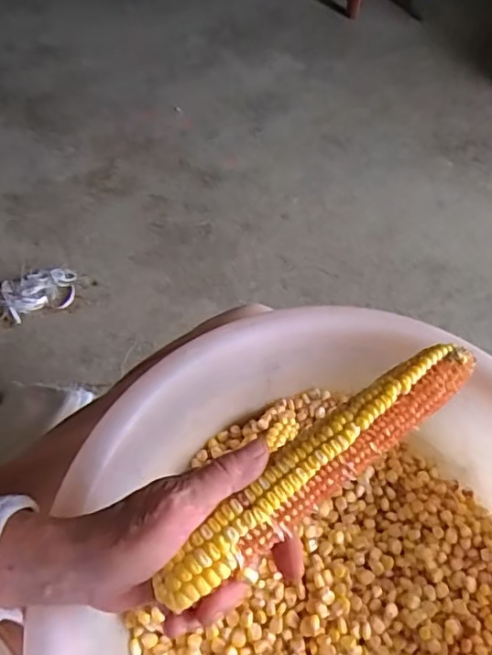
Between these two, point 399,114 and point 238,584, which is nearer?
point 238,584

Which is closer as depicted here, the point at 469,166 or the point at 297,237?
the point at 297,237

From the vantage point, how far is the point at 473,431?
0.43 metres

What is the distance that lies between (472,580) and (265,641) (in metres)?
0.16

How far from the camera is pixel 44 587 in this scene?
0.942ft

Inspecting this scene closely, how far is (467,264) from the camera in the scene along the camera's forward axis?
3.202 feet

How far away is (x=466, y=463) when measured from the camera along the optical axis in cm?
44.4

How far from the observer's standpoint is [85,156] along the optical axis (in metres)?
1.19

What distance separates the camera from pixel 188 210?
3.605 ft

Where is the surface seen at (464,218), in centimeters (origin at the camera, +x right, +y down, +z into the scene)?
(46.0, -23.1, 104.8)

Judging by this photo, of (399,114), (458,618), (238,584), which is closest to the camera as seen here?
(238,584)

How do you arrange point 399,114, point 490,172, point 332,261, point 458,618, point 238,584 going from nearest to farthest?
point 238,584
point 458,618
point 332,261
point 490,172
point 399,114

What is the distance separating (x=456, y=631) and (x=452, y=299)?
634mm

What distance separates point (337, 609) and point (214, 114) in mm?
1057

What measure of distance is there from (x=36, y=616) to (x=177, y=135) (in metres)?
1.07

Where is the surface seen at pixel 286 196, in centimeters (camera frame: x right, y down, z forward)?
(8.7, -27.7, 107.8)

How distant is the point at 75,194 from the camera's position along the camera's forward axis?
3.622 ft

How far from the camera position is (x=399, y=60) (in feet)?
4.40

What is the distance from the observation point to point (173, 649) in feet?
1.25

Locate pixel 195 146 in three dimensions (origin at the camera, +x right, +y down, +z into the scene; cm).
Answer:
(-11.3, -42.5, 121.3)

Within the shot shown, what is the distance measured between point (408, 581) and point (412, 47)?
140.1 centimetres

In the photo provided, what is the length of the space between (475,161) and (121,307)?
2.792 feet

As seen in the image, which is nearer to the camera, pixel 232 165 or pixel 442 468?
pixel 442 468
